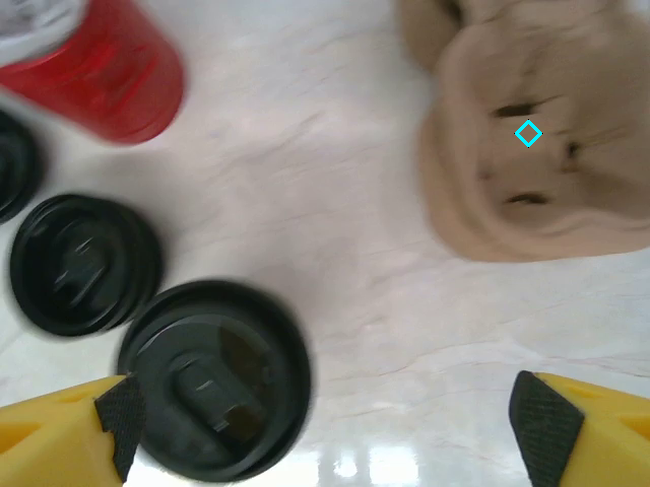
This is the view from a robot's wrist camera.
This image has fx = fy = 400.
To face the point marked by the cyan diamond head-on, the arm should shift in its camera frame up.
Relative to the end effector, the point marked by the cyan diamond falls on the right.
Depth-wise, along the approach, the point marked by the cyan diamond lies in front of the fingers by 5.5 inches.
